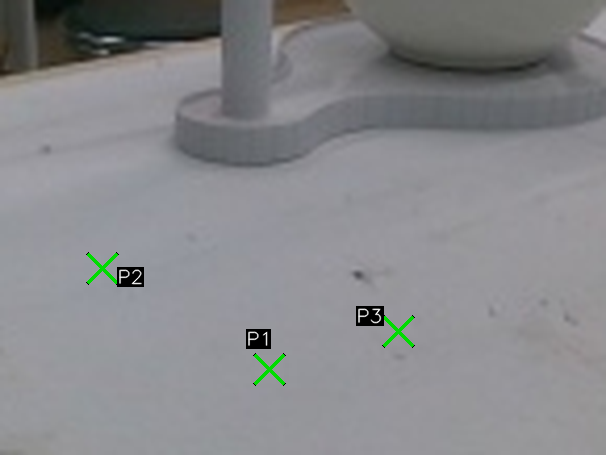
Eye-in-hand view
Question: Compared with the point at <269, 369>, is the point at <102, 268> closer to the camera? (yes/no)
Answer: No.

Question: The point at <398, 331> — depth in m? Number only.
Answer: 0.250

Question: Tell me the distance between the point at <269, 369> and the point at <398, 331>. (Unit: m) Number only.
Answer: 0.041

